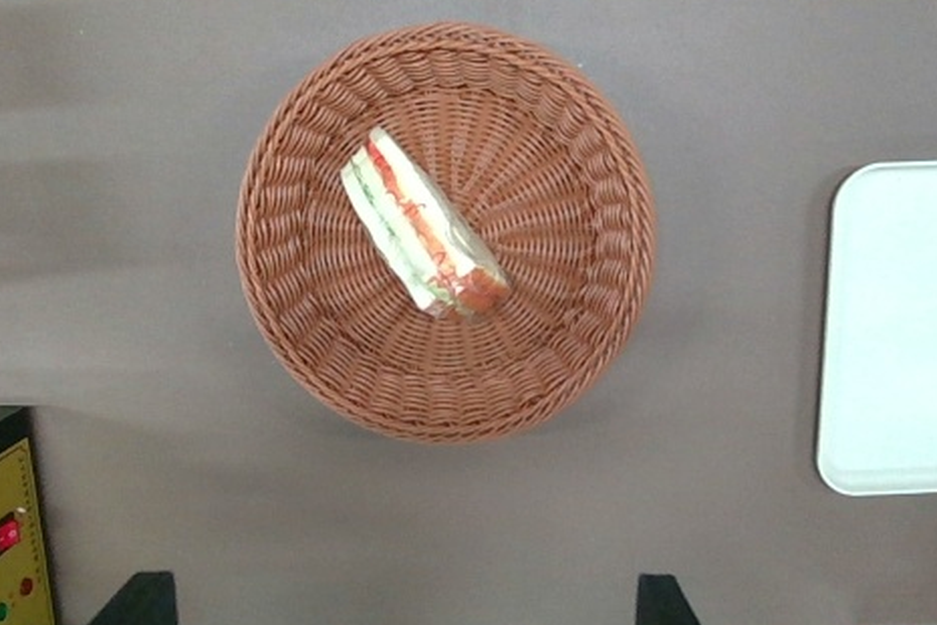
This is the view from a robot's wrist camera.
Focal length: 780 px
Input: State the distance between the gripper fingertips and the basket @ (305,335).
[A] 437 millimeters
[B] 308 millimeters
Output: A
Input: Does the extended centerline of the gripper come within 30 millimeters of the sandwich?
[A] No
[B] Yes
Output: A
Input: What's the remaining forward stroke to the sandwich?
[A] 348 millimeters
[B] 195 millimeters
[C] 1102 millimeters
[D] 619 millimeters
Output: A
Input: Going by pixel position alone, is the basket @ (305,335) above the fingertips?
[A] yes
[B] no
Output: A
